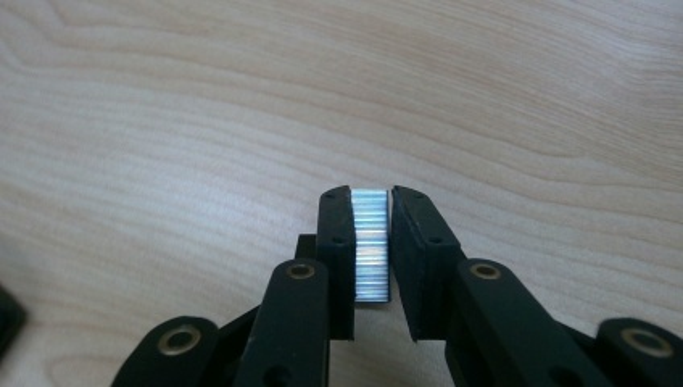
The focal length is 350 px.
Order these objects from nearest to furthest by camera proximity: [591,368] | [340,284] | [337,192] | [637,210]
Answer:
[591,368]
[340,284]
[337,192]
[637,210]

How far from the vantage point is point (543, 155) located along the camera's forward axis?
0.420ft

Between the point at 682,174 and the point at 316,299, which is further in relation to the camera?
the point at 682,174

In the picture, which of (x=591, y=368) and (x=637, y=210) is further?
(x=637, y=210)

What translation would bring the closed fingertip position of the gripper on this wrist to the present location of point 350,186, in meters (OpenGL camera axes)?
(-0.006, 0.009, -0.010)

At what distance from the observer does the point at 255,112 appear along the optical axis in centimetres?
13.8

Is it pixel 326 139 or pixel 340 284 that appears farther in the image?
pixel 326 139

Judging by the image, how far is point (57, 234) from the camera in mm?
124

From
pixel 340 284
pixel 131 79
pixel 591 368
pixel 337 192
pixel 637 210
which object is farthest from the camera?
pixel 131 79

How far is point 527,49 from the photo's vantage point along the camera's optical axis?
145 millimetres

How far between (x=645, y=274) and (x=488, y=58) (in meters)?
0.095

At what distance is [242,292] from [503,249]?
8.8 cm

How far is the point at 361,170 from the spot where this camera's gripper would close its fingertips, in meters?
0.022

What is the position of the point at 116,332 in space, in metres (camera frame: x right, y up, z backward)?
(-0.072, -0.045, -0.112)

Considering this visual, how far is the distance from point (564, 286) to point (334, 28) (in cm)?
13.2

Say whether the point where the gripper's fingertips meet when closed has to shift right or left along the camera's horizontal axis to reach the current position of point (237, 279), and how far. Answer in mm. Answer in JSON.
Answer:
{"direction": "left", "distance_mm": 43}

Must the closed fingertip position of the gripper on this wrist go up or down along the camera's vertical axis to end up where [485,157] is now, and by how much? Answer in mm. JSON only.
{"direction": "up", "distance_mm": 20}

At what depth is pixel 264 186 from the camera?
12.7 centimetres

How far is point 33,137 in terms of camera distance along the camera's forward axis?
5.42 inches

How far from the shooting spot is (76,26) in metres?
0.157

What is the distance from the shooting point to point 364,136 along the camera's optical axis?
133mm

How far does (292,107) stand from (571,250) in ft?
0.367

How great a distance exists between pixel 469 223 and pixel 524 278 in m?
0.024

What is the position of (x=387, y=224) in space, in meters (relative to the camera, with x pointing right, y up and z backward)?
(0.013, -0.009, -0.099)

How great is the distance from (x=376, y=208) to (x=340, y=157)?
0.118ft

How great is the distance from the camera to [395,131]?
13.3 cm

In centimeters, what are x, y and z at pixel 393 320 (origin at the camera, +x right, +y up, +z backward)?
(1.7, -4.0, -11.0)
